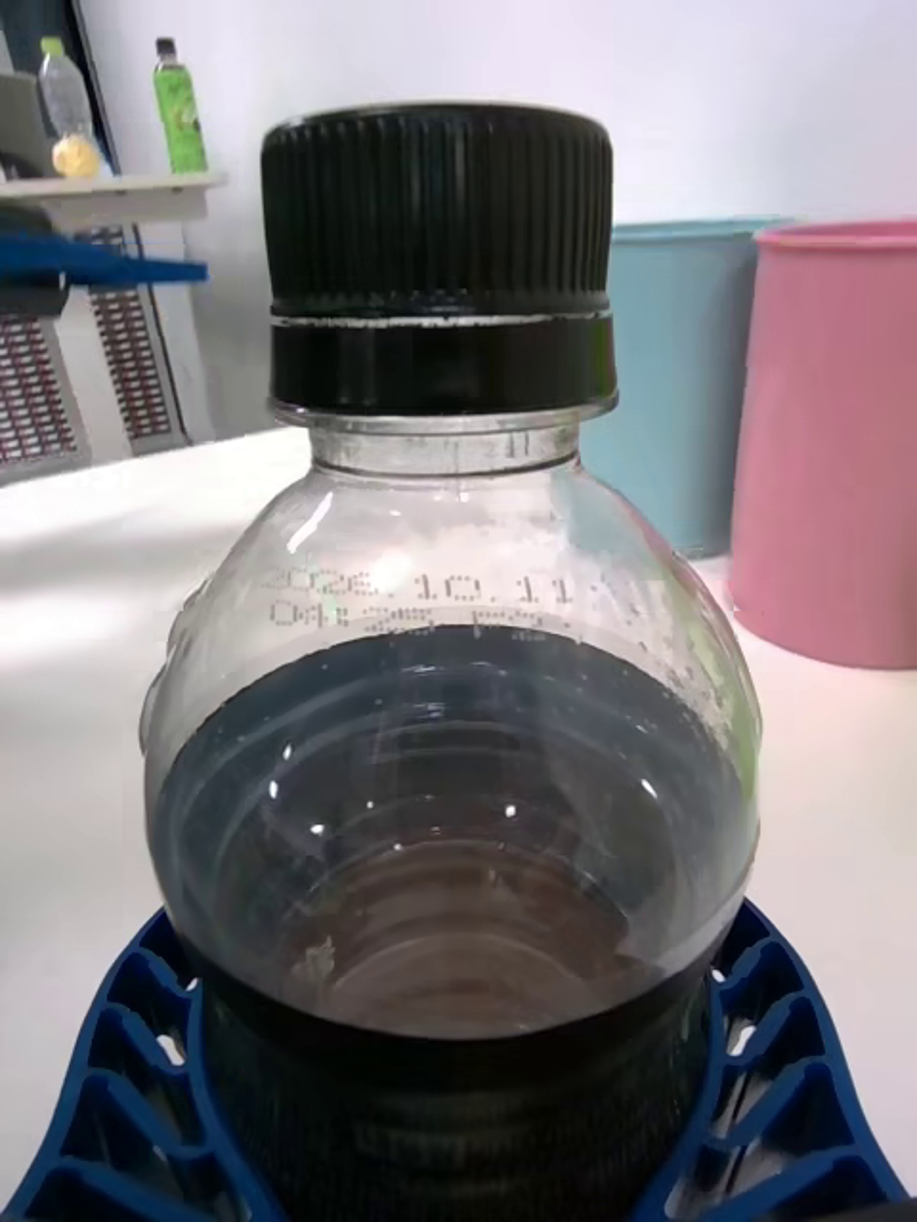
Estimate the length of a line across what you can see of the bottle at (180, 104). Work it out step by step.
Actual size ≈ 6.0 cm
Edges: (159, 109), (196, 101)
Apparent size = √((196 - 159)² + (109 - 101)²) = 38 px
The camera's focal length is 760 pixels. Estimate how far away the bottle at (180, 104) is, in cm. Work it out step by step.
Depth = focal length × actual size / apparent size = 760 × 6.0 / 38 = 120.0 cm
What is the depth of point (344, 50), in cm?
101.8
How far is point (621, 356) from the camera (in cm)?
50.6
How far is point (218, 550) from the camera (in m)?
0.670
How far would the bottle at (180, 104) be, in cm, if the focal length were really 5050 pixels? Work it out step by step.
Depth = focal length × actual size / apparent size = 5050 × 6.0 / 38 = 797.4 cm
